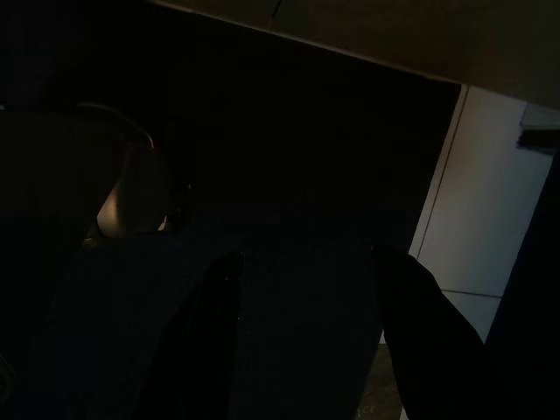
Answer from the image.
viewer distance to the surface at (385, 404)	797 mm
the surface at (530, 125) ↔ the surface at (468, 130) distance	121 mm
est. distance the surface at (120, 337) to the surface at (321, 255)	414 mm
